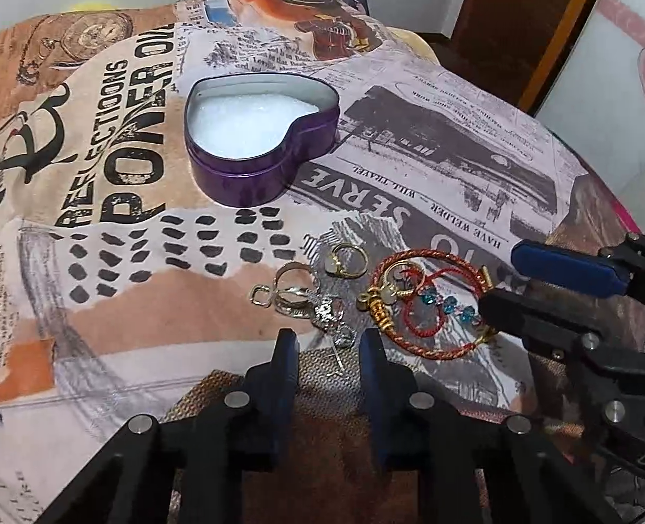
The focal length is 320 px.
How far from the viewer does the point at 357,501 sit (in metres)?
0.086

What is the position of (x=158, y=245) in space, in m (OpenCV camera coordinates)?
(-0.078, -0.008, 0.140)

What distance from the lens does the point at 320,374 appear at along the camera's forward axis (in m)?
0.120

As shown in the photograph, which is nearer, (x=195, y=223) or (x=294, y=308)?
(x=294, y=308)

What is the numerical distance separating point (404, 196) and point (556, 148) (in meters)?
0.208

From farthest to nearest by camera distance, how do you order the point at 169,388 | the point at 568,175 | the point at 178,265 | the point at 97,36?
the point at 97,36, the point at 568,175, the point at 178,265, the point at 169,388

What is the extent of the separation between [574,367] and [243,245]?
149 mm

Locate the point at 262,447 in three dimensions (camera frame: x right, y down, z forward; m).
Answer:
(-0.014, 0.043, 0.065)

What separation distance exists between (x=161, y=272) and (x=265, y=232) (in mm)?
56

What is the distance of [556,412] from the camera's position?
0.341ft

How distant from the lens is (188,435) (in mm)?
69

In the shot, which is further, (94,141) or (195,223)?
(94,141)

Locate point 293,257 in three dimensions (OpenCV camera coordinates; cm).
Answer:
(-1.4, -0.2, 15.3)

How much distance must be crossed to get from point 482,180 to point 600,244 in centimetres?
10.5

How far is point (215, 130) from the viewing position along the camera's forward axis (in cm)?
17.2

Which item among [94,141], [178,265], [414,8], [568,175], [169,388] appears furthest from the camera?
[414,8]

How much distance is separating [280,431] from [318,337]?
6.1cm

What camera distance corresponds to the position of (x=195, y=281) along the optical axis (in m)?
0.132

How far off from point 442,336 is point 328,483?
0.078m

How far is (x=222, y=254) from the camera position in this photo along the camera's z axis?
150mm

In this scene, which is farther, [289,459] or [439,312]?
[439,312]

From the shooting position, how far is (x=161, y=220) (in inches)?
5.94

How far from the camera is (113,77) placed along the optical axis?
21.1 centimetres
